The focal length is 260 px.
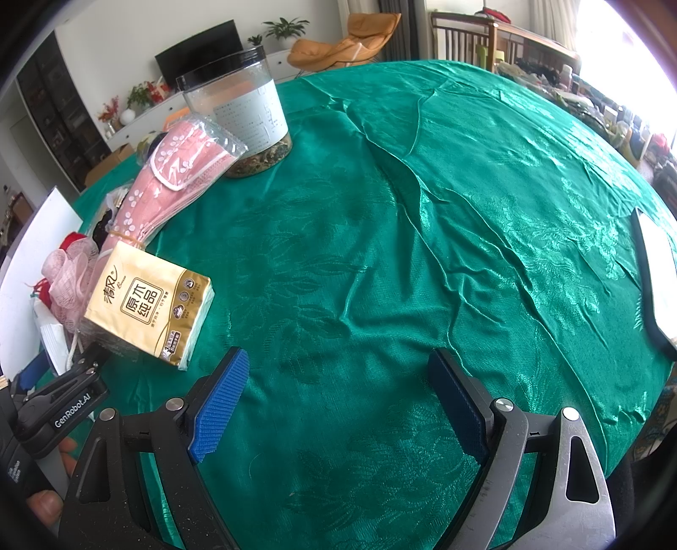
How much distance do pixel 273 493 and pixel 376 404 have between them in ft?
0.22

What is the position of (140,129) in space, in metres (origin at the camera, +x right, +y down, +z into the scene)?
(-2.081, -1.637, 1.845)

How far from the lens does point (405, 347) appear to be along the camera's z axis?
12.1 cm

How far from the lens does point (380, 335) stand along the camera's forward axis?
0.13 m

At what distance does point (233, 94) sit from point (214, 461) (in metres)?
0.26

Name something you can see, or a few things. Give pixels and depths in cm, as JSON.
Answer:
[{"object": "yellow tissue pack", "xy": [147, 304], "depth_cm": 11.9}]

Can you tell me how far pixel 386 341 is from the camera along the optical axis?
0.408 feet

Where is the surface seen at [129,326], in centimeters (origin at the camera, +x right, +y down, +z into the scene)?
(-11.4, 2.5, 11.1)

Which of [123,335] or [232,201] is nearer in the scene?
[123,335]

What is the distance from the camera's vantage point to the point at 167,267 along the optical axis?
129 mm

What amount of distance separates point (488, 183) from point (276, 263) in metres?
0.18

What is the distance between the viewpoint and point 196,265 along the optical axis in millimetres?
176

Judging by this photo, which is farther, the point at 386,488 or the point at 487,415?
the point at 386,488

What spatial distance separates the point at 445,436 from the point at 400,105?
1.174ft

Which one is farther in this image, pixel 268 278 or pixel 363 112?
pixel 363 112

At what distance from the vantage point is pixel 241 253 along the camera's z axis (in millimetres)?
174

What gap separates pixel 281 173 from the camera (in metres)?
0.22

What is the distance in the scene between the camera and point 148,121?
182.9 cm
